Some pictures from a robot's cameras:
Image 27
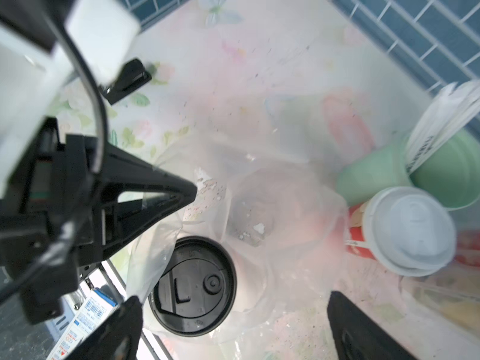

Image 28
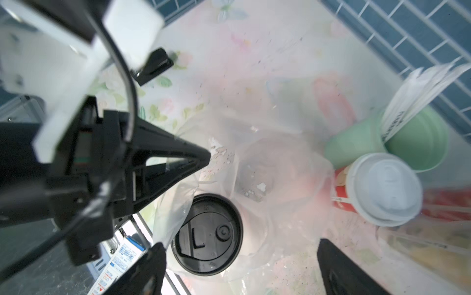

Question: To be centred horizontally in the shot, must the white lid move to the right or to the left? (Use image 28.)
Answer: Left

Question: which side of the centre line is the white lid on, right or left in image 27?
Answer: Right

